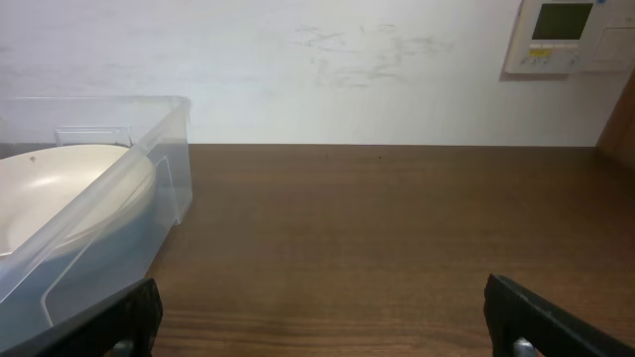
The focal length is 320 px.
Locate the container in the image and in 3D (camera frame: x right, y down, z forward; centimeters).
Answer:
[120,188], at (-15.5, 0.9, 25.6)

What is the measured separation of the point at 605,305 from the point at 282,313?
303mm

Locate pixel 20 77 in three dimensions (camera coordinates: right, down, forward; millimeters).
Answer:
(-528, -179, 573)

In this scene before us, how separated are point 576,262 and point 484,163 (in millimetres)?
243

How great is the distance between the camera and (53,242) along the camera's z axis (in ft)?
0.581

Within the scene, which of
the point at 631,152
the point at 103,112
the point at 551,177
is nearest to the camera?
the point at 103,112

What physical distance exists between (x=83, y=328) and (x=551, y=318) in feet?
0.322

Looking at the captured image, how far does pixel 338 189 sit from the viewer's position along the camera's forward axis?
1.579 ft

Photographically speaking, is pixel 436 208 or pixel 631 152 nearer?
pixel 436 208

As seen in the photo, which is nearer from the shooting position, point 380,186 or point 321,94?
point 380,186

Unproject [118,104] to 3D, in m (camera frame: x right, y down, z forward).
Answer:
(-0.249, -0.093, 0.406)

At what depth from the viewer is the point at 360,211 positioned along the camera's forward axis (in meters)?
0.432

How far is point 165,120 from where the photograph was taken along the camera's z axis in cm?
33.5

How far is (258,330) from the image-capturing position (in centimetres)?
27.7

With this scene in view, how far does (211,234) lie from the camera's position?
38.9cm

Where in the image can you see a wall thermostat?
(567,37)

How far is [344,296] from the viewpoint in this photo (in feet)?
1.014

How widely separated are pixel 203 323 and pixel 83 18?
0.544 metres

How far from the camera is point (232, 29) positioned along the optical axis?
53.6cm
